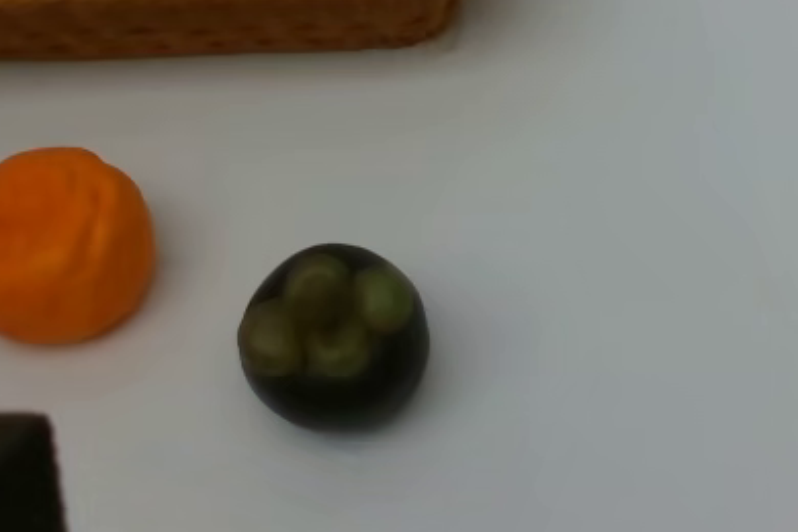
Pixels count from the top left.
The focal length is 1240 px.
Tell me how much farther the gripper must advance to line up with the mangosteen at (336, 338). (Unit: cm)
23.6

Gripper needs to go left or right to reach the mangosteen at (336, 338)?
left

